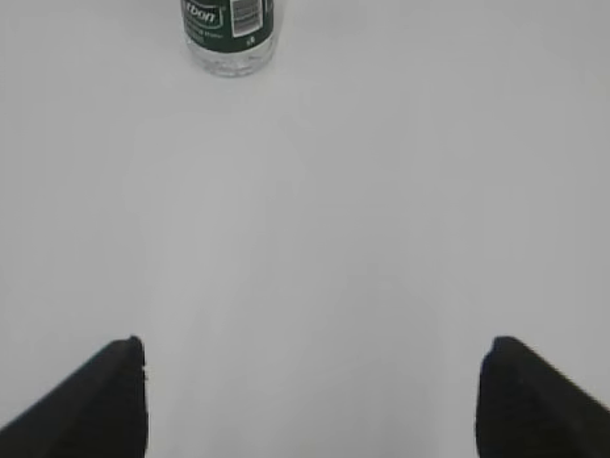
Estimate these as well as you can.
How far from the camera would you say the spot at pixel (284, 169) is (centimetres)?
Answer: approx. 41.0 centimetres
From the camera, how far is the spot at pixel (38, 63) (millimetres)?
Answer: approx. 440 millimetres
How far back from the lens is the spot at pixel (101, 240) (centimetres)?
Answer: approx. 38.0 centimetres
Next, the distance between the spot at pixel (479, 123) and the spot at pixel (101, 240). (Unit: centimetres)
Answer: approx. 25.4 centimetres
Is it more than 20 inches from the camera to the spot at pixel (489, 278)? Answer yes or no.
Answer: no
